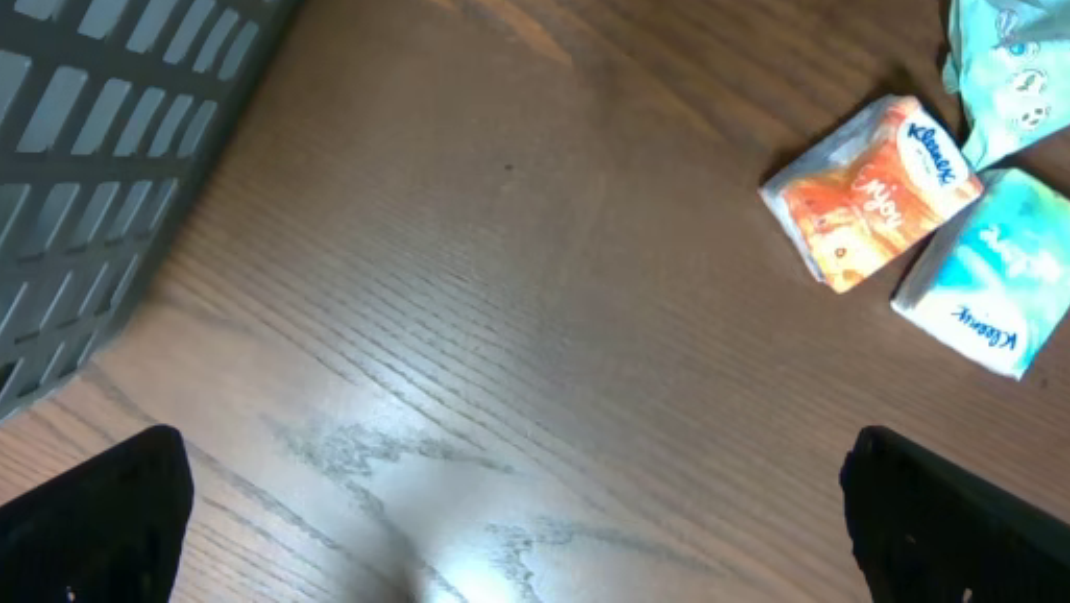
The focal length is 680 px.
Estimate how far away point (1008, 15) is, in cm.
26.8
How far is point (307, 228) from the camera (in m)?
0.32
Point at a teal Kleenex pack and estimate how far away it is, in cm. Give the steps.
Position in the image: (1006, 270)
Edges: (949, 346), (1056, 192)
Apparent size = sqrt((1056 - 949)^2 + (346 - 192)^2) = 188 px
Real size: about 7.5 cm
Depth = focal length * real size / apparent size = 680 * 7.5 / 188 = 27.1 cm
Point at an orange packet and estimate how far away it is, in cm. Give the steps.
Position in the image: (872, 195)
Edges: (795, 245), (946, 134)
Apparent size = sqrt((946 - 795)^2 + (245 - 134)^2) = 187 px
Real size: about 7.5 cm
Depth = focal length * real size / apparent size = 680 * 7.5 / 187 = 27.3 cm
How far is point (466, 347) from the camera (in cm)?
31.8
